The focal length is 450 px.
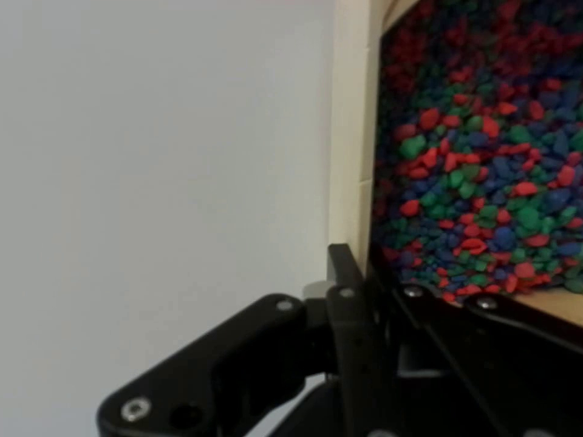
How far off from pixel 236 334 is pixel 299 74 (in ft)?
0.436

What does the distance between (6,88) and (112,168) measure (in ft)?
0.179

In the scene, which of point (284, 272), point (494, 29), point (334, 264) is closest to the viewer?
point (334, 264)

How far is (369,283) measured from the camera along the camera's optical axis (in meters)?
0.158

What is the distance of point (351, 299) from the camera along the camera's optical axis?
126 mm

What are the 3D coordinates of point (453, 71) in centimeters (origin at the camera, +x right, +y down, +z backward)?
(6.8, -6.2, -19.2)

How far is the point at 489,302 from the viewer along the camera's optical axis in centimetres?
12.3

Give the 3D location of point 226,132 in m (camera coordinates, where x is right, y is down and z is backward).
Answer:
(-0.030, -0.039, -0.203)

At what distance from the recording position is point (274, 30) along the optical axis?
0.195 m

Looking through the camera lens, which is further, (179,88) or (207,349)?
(179,88)

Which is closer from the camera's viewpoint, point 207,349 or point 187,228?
point 207,349

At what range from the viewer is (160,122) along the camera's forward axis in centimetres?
19.9

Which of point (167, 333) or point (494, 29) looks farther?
point (167, 333)

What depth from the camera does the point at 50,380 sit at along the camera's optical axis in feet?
0.732

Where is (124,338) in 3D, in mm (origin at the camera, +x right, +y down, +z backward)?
(-84, 61, -222)

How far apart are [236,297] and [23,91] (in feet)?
0.438

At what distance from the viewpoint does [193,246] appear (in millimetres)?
215

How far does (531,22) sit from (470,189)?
0.236 feet

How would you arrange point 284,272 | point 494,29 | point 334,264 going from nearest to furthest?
point 334,264 < point 494,29 < point 284,272

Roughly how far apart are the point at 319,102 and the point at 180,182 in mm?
74

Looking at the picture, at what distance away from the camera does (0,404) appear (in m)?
0.223

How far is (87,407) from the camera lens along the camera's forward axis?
0.229 meters

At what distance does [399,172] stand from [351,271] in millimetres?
76
